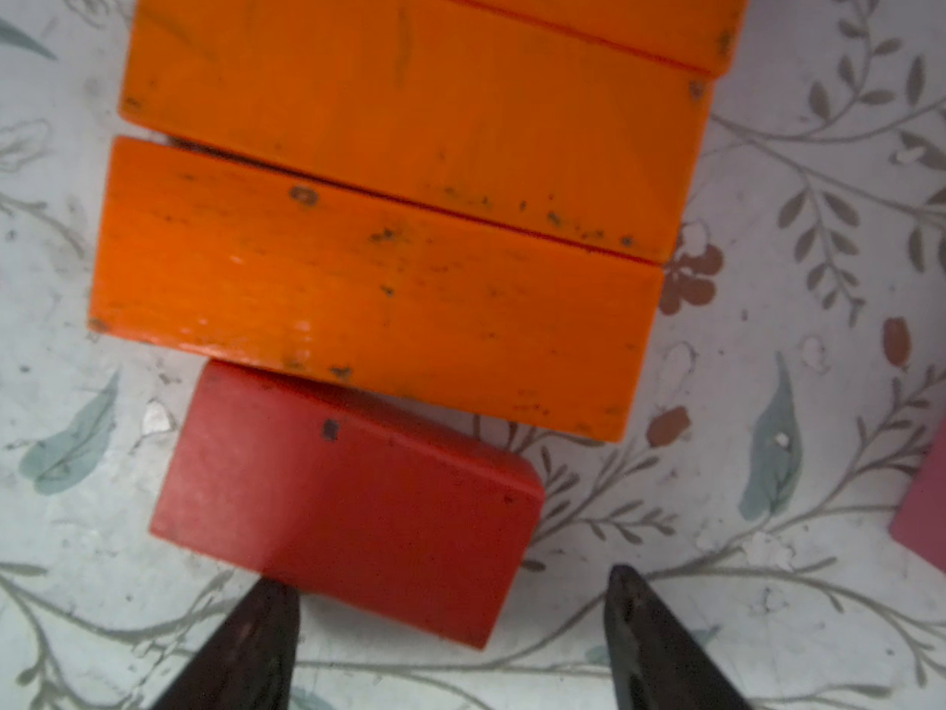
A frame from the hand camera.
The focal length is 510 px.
Given the wrist camera frame, should the end effector be moved up or down to point directly at the red block? Answer in a sentence.
To be aimed dead at the red block, I should move in my camera view up.
Is the red block left or right of the robot hand? Answer in a sentence.
Compared with the jaws, the red block is off to the left.
